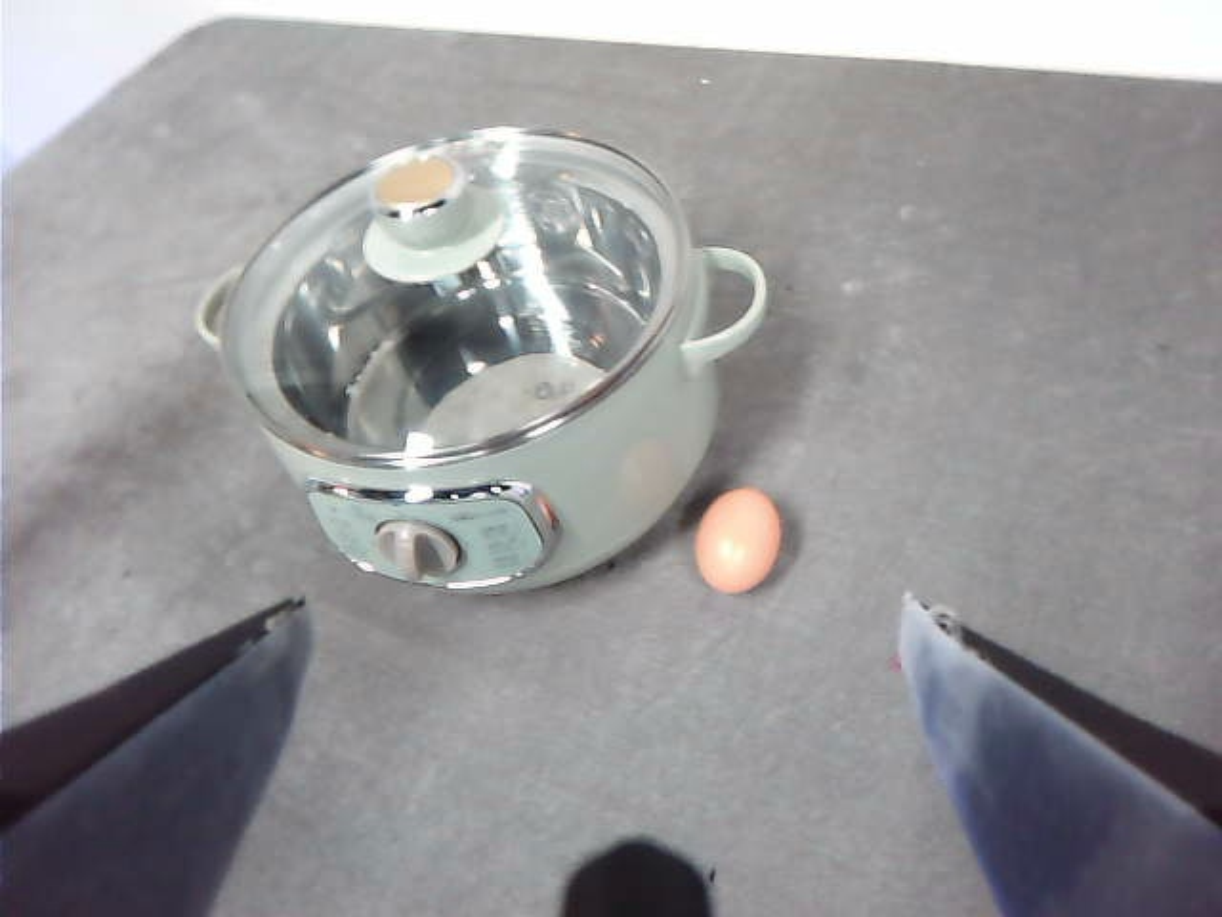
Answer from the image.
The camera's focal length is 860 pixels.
Counting items across the picture from one side, which side, right or left, should you count from for the egg at pixel (739, 526) to be counted after the lid?
Answer: left
If the photo were rotated 180 degrees, which side of the egg at pixel (739, 526) would the knob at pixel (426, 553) be on, left or right?
Answer: right
Reading the photo as a north-up map, which of the lid or the egg at pixel (739, 526) would you reach first when walking in from its northern edge?
Answer: the lid
Would the gripper need to open less wide for the egg at pixel (739, 526) than for the pot at pixel (468, 348)?
Answer: yes
Would the left arm have the shorter reach to the knob, if arms stood at the photo's left and right edges?
Answer: yes
Suppose a life-size photo of the egg at pixel (739, 526) is scaled to the real-world size of the pot at pixel (468, 348). Does it get enlarged?
Answer: yes
